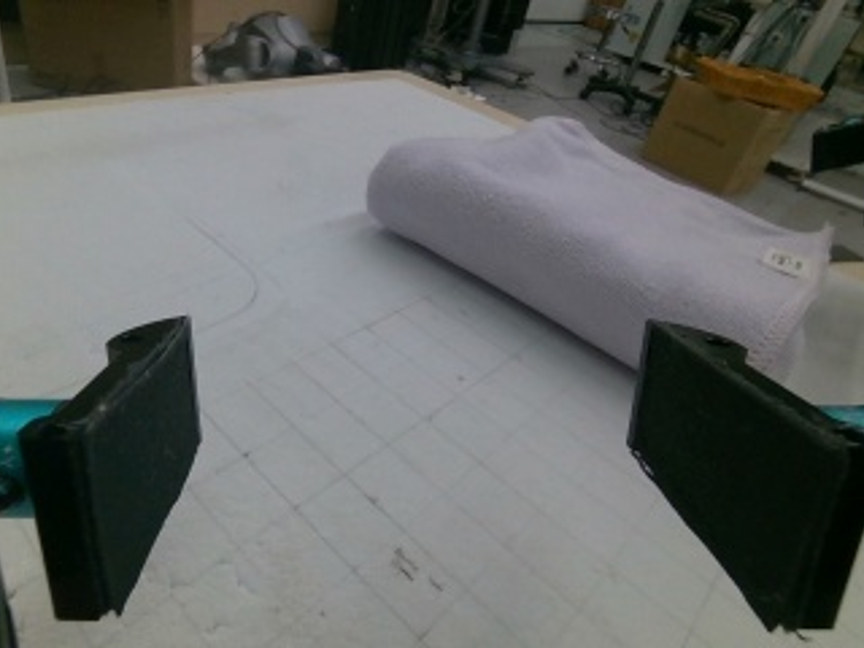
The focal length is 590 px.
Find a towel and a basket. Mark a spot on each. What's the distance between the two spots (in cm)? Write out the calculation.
Towel: pixel (619, 249), depth ≈ 23.3 cm
Basket: pixel (760, 87), depth ≈ 228.1 cm
Gap in the image plane ≈ 172.9 cm
Depth gap = 228.1 − 23.3 = 204.8 cm
Total distance = √(gap in the image plane² + depth gap²) = √(172.9² + 204.8²) = 268.0 cm
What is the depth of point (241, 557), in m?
0.152
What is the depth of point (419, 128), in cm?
45.5
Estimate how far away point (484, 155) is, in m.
0.286
